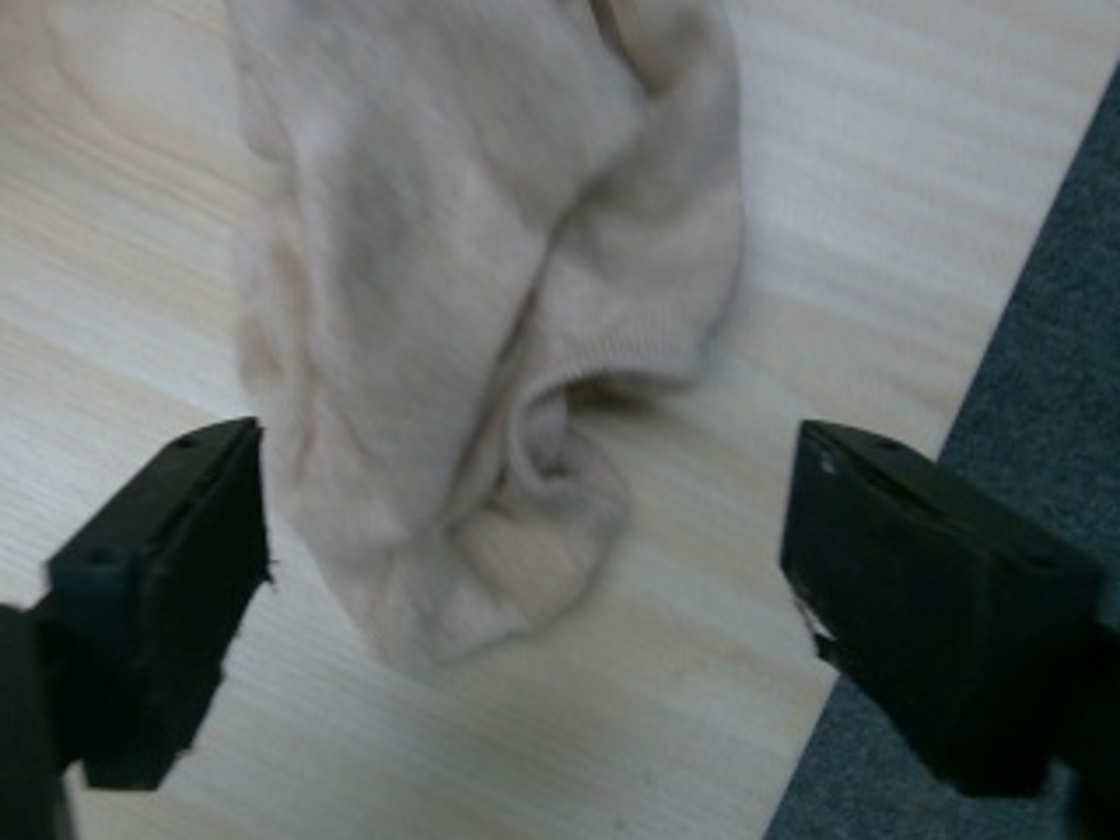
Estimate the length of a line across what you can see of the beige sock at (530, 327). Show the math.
True size ~ 9.8 cm
Opposite edges: (242, 334), (708, 324)
Apparent size = sqrt((708 - 242)**2 + (334 - 324)**2) = 466 px
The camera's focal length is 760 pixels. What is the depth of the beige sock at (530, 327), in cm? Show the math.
Depth = focal length * true size / apparent size = 760 * 9.8 / 466 = 16.0 cm
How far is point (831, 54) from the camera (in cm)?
15.4
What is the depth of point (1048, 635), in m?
0.063
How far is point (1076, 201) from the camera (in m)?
0.764
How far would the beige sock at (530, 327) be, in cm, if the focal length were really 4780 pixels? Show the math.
Depth = focal length * true size / apparent size = 4780 * 9.8 / 466 = 100.5 cm
